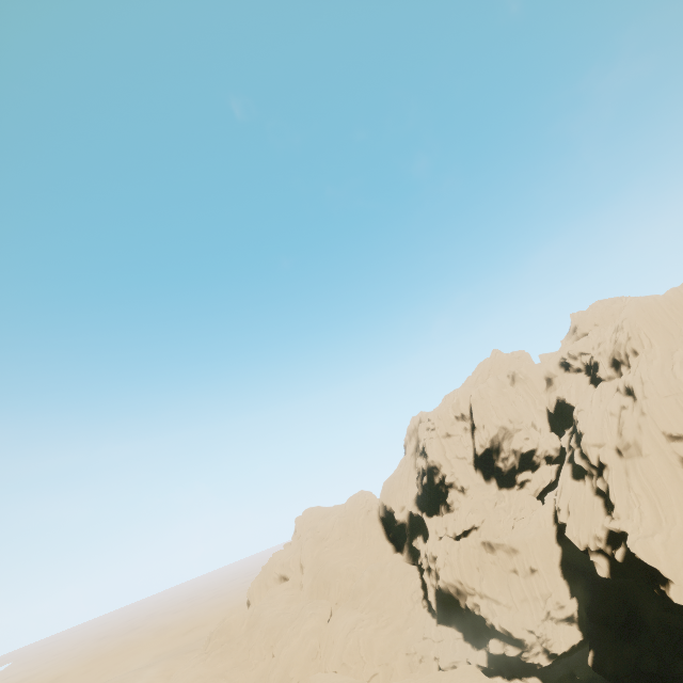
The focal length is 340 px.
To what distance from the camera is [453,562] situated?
52.3 meters

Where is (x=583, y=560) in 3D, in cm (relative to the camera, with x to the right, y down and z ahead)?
(3132, 2842, 4425)

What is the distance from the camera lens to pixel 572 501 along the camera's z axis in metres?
46.7

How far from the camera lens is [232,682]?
55469 mm

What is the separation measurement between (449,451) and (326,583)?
3868 centimetres

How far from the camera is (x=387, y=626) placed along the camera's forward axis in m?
57.9

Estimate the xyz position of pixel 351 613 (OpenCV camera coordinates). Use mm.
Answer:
(1810, 48489, 60969)

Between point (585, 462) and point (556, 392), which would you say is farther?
point (556, 392)

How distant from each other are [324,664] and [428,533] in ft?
86.1

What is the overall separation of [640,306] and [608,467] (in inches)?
989

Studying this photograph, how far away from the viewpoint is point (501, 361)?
7825 cm

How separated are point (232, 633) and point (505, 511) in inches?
2156

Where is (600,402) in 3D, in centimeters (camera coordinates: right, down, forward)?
(3808, 903, 5025)

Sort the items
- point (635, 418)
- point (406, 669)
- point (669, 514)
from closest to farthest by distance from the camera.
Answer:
point (669, 514)
point (635, 418)
point (406, 669)

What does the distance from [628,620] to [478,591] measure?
678 inches

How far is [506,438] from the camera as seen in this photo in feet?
195

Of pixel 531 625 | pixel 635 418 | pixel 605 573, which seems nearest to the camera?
pixel 605 573

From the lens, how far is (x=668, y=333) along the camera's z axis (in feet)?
155

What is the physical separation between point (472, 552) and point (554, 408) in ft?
102

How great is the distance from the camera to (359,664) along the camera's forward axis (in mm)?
54062

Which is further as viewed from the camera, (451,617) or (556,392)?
(556,392)

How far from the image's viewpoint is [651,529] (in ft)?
113

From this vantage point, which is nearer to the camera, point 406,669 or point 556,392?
point 406,669
